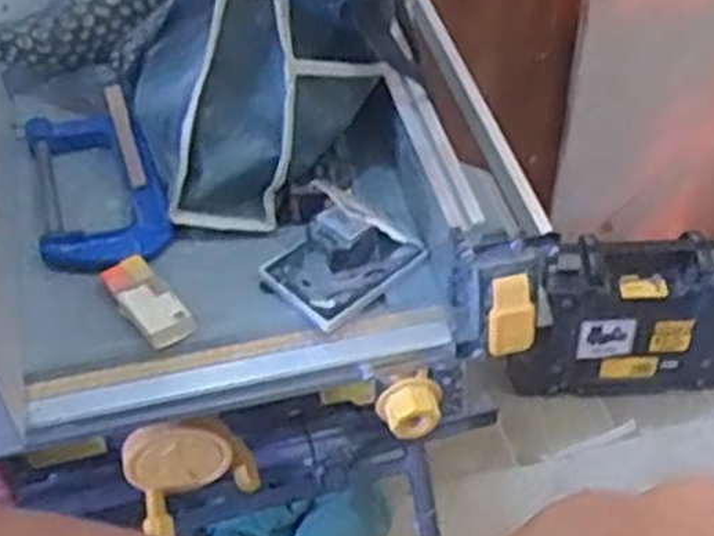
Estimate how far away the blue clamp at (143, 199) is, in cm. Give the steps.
Endpoints: (95, 116), (95, 275)
Real size ≈ 14.3 cm
Size in pixels = 275 − 116 = 159 px
Focal length ≈ 960 px
Depth = focal length × real size / size in pixels = 960 × 14.3 / 159 = 86.3 cm
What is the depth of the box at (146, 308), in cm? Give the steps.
Endpoints: (115, 265), (182, 342)
Real size ≈ 8.2 cm
Size in pixels = √((182 − 115)² + (342 − 265)²) = 102 px
Depth = focal length × real size / size in pixels = 960 × 8.2 / 102 = 77.2 cm
